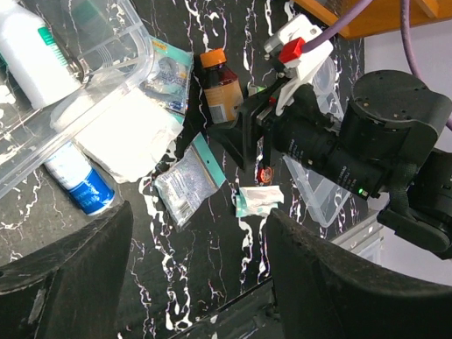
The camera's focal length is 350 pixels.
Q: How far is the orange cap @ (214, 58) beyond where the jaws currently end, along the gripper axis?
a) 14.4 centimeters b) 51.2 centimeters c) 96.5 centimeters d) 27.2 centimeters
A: d
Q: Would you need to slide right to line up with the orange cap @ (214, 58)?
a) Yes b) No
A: a
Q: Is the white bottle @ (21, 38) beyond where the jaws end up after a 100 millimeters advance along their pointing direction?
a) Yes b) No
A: a
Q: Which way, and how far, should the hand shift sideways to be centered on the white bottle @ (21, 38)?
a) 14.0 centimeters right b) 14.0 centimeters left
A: b
